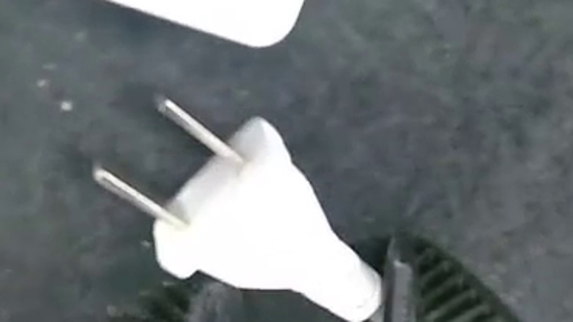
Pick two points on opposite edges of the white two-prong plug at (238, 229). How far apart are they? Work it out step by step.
Physical span ≈ 2.5 cm
Edges: (178, 276), (306, 178)
Apparent span = √((306 - 178)² + (276 - 178)²) = 161 px
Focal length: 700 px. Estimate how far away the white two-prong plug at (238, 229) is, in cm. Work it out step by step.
Depth = focal length · physical span / apparent span = 700 · 2.5 / 161 = 10.9 cm
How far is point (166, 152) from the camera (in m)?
0.101
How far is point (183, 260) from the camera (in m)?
0.106
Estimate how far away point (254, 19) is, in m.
0.090
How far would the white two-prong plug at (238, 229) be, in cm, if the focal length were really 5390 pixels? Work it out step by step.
Depth = focal length · physical span / apparent span = 5390 · 2.5 / 161 = 83.7 cm
